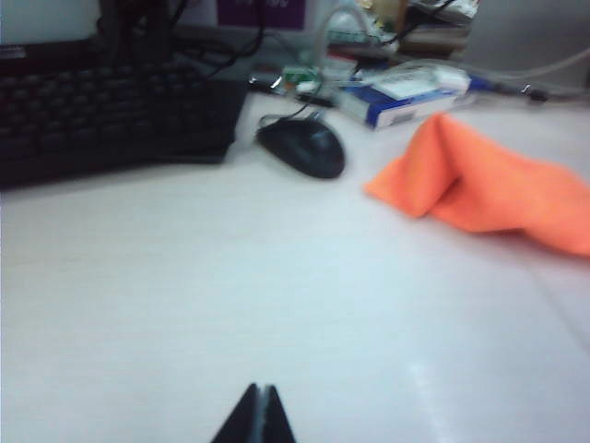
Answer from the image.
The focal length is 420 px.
How far off is the spot at pixel [285, 197] from whoever took this picture?
About 37.2 centimetres
How far back from the lens is the spot at pixel [216, 171]?
About 40.1 centimetres
Out of the spot at pixel [449, 78] and the spot at pixel [556, 283], which one is the farther away?
The spot at pixel [449, 78]
How much farther from the camera is the spot at pixel [123, 230] than the spot at pixel [123, 293]?
About 5.0 centimetres
Estimate the real-world distance between the spot at pixel [162, 389] and the spot at pixel [123, 293].
About 7.9 centimetres
Need depth of the spot at pixel [162, 389] from the camera.
About 22.2 centimetres
